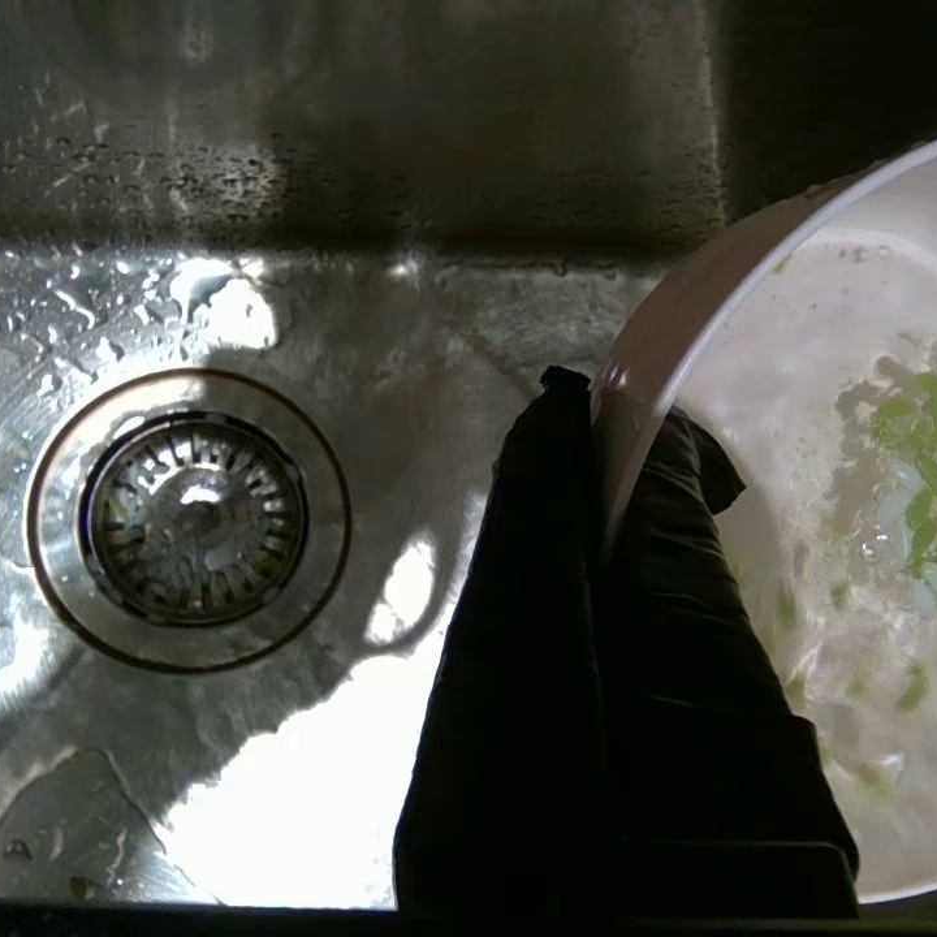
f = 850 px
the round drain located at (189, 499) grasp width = 0.116 m
